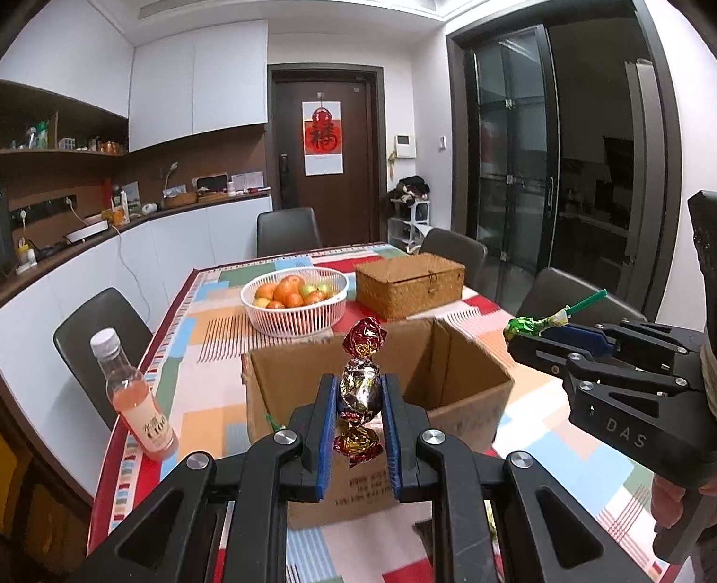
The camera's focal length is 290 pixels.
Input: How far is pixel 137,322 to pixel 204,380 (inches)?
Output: Roughly 21.7 inches.
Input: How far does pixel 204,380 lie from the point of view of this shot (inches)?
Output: Roughly 18.0 inches.
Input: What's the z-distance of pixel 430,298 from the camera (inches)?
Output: Roughly 26.8 inches.
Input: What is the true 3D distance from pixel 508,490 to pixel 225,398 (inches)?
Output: Roughly 18.2 inches.
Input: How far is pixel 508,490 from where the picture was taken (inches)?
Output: Roughly 2.2 inches.
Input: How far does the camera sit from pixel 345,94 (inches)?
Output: Roughly 83.6 inches.
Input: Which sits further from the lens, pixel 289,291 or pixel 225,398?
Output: Pixel 289,291.
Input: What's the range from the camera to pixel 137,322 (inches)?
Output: Roughly 29.9 inches.
